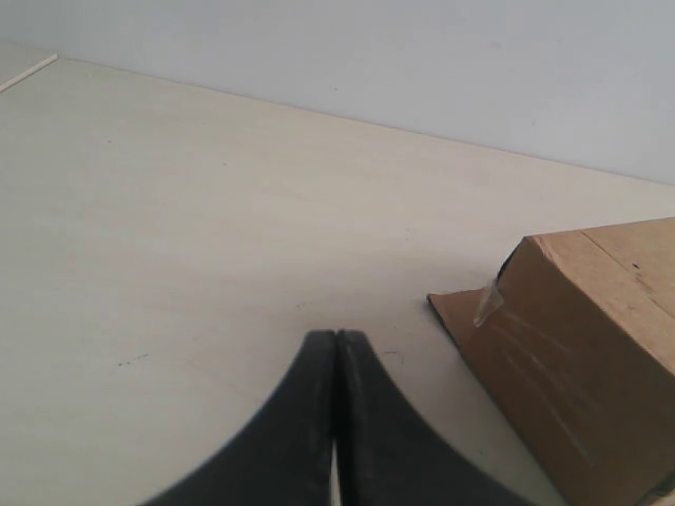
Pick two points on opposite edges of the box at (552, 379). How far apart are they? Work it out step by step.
Real span ≈ 14.1 cm
Edges: (552, 234), (552, 479)
Apparent span = 479 - 234 = 245 px
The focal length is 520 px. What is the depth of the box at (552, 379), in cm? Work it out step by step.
Distance = focal length * real span / apparent span = 520 * 14.1 / 245 = 29.9 cm
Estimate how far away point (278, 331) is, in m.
0.360
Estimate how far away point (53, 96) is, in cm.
58.6
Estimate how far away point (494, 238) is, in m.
0.510
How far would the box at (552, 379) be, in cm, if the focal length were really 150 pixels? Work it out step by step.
Distance = focal length * real span / apparent span = 150 * 14.1 / 245 = 8.6 cm
